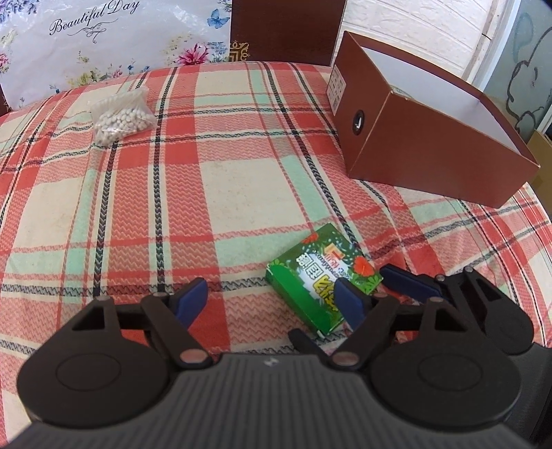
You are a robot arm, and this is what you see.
What distance is the spot at pixel (103, 260) from the camera at? Answer: 6.2 inches
Could you figure out which of the spot at pixel (157, 41) and the spot at pixel (442, 261) is farther away? Answer: The spot at pixel (157, 41)
Estimate the camera's range to the spot at pixel (400, 125). Answer: 7.2 inches
Is the spot at pixel (238, 69) further back in the scene than the spot at pixel (259, 316)? Answer: Yes
the camera and the spot at pixel (309, 16) less than 30 inches apart? Answer: Yes
